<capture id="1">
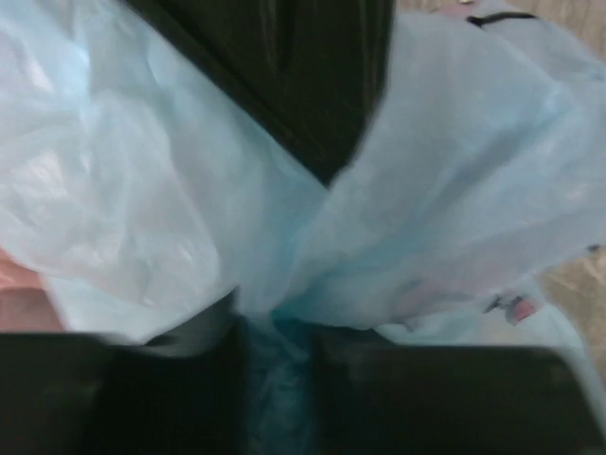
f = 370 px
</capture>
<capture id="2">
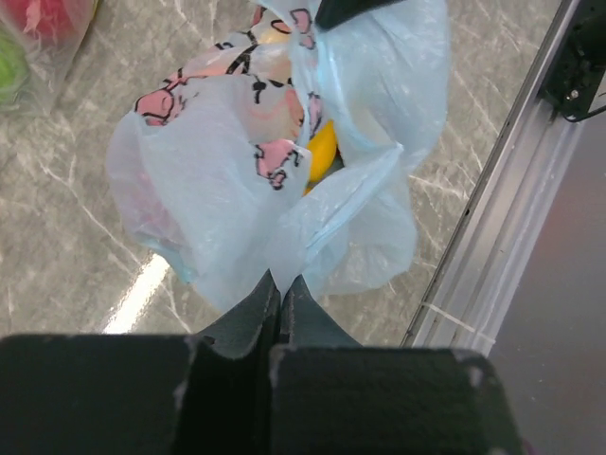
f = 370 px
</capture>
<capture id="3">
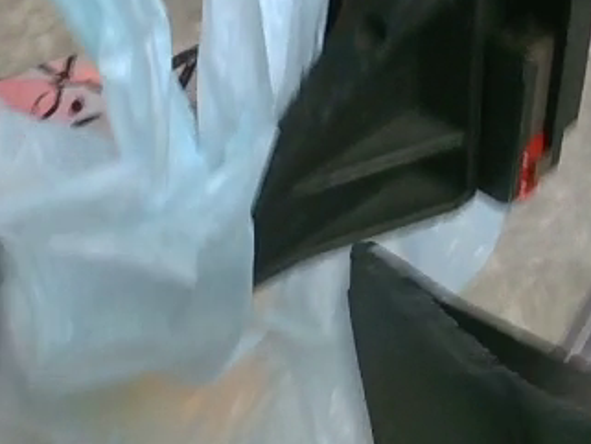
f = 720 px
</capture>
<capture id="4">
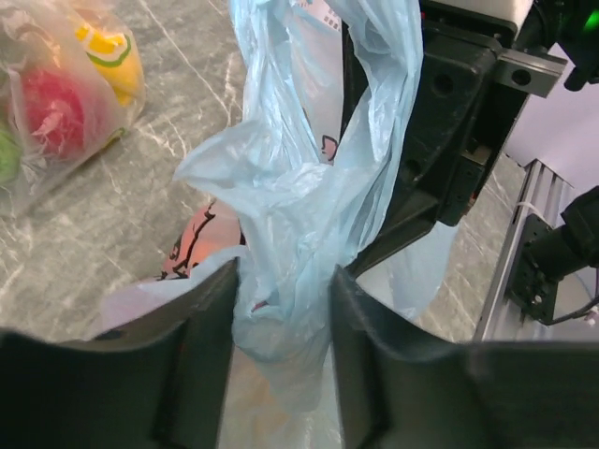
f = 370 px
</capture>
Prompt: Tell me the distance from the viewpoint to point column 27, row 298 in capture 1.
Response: 272 millimetres

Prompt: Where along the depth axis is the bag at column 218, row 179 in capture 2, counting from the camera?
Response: 194 millimetres

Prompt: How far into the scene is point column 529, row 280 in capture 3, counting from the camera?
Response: 538 millimetres

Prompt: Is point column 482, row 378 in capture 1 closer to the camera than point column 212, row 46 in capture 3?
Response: Yes

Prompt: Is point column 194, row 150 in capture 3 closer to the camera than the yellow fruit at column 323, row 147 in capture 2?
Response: Yes

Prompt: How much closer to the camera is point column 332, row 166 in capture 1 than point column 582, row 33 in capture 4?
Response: 105 millimetres

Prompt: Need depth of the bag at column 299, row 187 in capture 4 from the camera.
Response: 135 millimetres

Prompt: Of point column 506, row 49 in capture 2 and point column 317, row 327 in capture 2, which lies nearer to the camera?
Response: Point column 317, row 327 in capture 2

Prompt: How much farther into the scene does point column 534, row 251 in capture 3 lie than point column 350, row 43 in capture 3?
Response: 392 millimetres

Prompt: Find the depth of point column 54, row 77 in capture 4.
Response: 265 millimetres

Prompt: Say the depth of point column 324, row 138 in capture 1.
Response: 83 millimetres

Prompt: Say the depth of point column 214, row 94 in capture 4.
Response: 470 millimetres

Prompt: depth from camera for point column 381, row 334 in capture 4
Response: 83 millimetres

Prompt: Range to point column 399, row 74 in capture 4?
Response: 122 millimetres

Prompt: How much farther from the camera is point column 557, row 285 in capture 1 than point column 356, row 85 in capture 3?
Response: 86 millimetres

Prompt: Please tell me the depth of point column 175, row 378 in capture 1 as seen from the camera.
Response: 63 millimetres

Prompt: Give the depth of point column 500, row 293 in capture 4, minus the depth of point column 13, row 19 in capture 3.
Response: 106 millimetres

